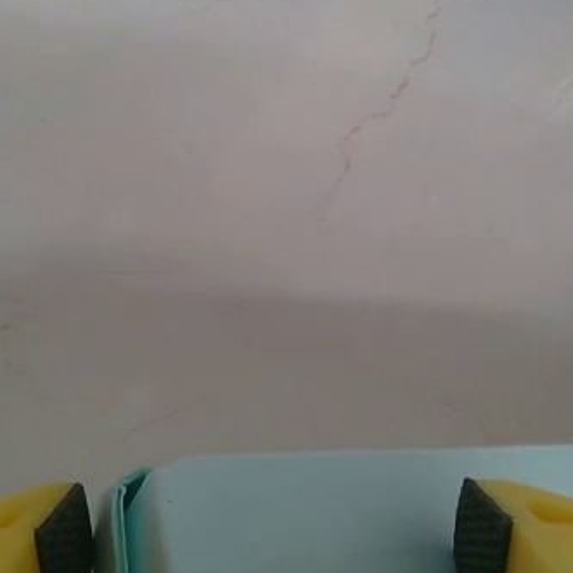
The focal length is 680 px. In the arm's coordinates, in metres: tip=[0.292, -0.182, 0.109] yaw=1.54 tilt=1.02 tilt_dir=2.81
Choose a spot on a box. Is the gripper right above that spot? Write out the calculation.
Box: pixel (296, 560)
Going straight down, the gripper lands at: (273, 517)
Offset right in the image ≈ 0.002 m
Offset up in the image ≈ -0.005 m
Image right, in the arm's axes = (cos(yaw), sin(yaw)) = (cos(1.54), sin(1.54)) = (0.031, 1.000)
Image up, in the arm's axes = (-sin(yaw), cos(yaw)) = (-1.000, 0.031)
Move = offset right × image right + offset up × image up = 0.002 × (0.031, 1.000) + (-0.005) × (-1.000, 0.031) = (0.005, 0.002) m
New position = tip + move = (0.292, -0.182) + (0.005, 0.002) = (0.297, -0.180) m
Length of the move = √(0.005² + 0.002²) = 0.005 m
Lined up (within 0.02 m)? 0.005 < 0.02, so yes
